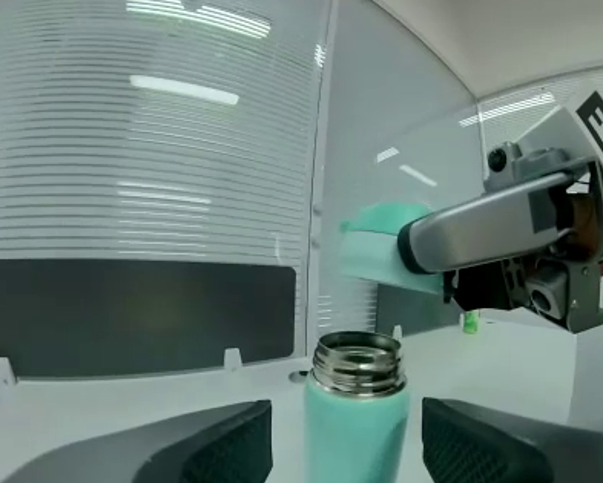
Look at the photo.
- camera to the teal bottle at (353,468) distance pls
[inches] Number only.
= 3.3
- Tell me the distance between the camera and the spot at (418,400). [inches] Number only.
= 13.0
- Is the spot at (494,313) more remote from the camera than the spot at (276,342)? (Y/N)
= Y
- Estimate how far from the lens the spot at (301,410) is. [inches] Number only.
= 13.2
- What depth would a depth sensor at the camera report for the spot at (214,220) in inches? Number only.
= 22.4
- From this vantage point, how far off is the spot at (540,137) in inches? Number only.
= 3.9
- Please estimate how far the spot at (214,220) lies from the teal bottle at (353,468). [inches] Number only.
= 22.3
- Give the depth of the spot at (201,390) relative to the camera. [inches] Number only.
= 15.5
